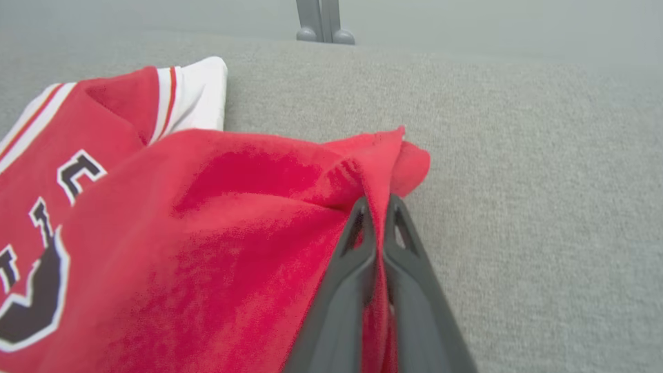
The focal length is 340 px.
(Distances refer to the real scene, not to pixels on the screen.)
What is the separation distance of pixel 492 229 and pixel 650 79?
0.802 feet

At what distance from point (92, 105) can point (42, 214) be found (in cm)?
6.2

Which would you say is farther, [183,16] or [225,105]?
[183,16]

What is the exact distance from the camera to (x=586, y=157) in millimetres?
204

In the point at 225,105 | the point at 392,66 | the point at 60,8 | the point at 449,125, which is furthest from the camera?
the point at 60,8

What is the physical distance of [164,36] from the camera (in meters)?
0.356

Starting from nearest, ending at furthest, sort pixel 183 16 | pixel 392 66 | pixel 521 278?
1. pixel 521 278
2. pixel 392 66
3. pixel 183 16

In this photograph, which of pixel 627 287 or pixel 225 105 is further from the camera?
pixel 225 105

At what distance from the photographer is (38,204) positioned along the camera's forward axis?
7.31 inches

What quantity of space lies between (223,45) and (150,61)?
0.065 meters

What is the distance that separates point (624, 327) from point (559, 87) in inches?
7.72

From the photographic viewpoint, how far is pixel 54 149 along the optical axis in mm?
195

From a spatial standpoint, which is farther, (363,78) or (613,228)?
(363,78)

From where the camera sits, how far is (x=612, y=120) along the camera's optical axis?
0.226 metres

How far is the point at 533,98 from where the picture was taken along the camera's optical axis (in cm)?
24.9

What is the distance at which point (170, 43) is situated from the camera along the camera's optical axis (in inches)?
13.47

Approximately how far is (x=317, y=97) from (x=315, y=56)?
0.245 feet

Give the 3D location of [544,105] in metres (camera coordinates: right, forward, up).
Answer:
(0.162, 0.242, 0.061)

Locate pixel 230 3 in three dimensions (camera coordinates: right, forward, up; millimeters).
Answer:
(-182, 624, 333)

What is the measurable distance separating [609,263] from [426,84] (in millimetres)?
177

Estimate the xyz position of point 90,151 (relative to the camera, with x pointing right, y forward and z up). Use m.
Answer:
(-0.120, 0.180, 0.018)

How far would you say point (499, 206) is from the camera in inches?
7.28

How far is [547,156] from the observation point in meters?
0.207
